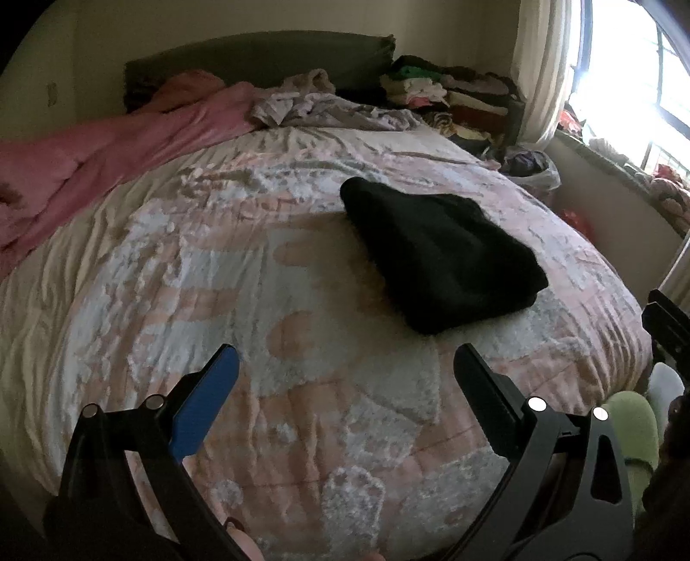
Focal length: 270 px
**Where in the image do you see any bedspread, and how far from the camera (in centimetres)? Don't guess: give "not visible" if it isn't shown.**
[216, 268], 29.2 cm

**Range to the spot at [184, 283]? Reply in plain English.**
Roughly 26.7 cm from the viewpoint.

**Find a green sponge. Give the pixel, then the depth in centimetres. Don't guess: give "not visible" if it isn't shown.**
not visible

